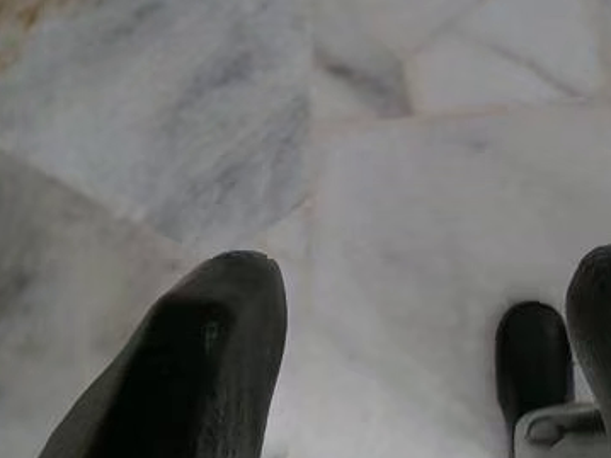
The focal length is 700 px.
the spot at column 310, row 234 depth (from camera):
28 inches
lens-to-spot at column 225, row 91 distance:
29 inches
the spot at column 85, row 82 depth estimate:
31 inches
